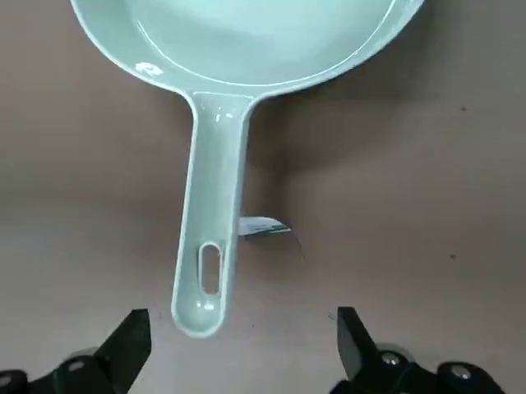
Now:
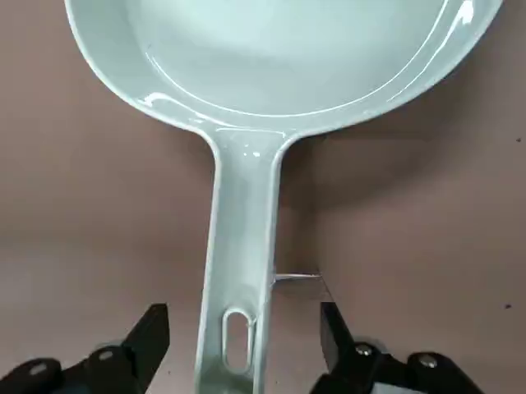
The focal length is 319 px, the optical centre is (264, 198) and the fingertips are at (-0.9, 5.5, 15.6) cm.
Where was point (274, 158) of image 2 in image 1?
[241, 115]
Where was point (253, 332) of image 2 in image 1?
[223, 260]
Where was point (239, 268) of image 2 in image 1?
[213, 213]
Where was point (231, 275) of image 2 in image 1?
[206, 218]
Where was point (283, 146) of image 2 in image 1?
[250, 105]
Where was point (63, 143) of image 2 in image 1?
[62, 106]
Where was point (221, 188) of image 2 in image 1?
[197, 142]
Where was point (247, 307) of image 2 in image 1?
[219, 241]
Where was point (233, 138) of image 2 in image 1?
[209, 100]
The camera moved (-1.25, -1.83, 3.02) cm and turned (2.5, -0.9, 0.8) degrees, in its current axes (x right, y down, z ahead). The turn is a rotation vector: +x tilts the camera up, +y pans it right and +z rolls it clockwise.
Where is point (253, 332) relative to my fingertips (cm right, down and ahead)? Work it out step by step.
Same point in image 1: (223, 260)
Lens distortion: small
With the camera's turn undone = (223, 260) rotated by (-2.5, 0.9, -0.8) degrees = (229, 275)
Parallax in y = 275 − 332 = -57 px
Pixels from centre = 275 − 198 = 77 px
Depth = (focal length × move down − pixels from centre × move ahead) ÷ parallax = (319 × (-1.83) − 77 × 3.02) ÷ (-57) = (-583.77 − 232.54) ÷ (-57) = -816.31 ÷ (-57) = 14.3 cm
Right of the camera = (x − centre x) × depth ÷ focal length = (253 − 264) × 14.3 ÷ 319 = -0.5 cm
Down from the camera = (y − centre y) × depth ÷ focal length = (332 − 198) × 14.3 ÷ 319 = 6.0 cm
Offset = (right, down, depth) − fingertips = (-0.5, 6.0, 14.3) − (-0.9, 5.5, 15.6) = (0.4, 0.5, -1.3) cm
Between the fingers? yes
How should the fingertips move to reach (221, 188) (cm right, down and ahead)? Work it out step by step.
Same point in image 1: (197, 142)
Lens distortion: small
With the camera's turn undone = (197, 142) rotated by (-2.5, 0.9, -0.8) degrees = (202, 157)
Parallax in y = 157 − 188 = -31 px
Pixels from centre = 157 − 198 = -41 px
Depth = (focal length × move down − pixels from centre × move ahead) ÷ parallax = (319 × (-1.83) − (-41) × 3.02) ÷ (-31) = (-583.77 − (-123.82)) ÷ (-31) = -459.95 ÷ (-31) = 14.8 cm
Right of the camera = (x − centre x) × depth ÷ focal length = (221 − 264) × 14.8 ÷ 319 = -2.0 cm
Down from the camera = (y − centre y) × depth ÷ focal length = (188 − 198) × 14.8 ÷ 319 = -0.5 cm
Offset = (right, down, depth) − fingertips = (-2.0, -0.5, 14.8) − (-0.9, 5.5, 15.6) = (-1.1, -6.0, -0.8) cm
Between the fingers? no
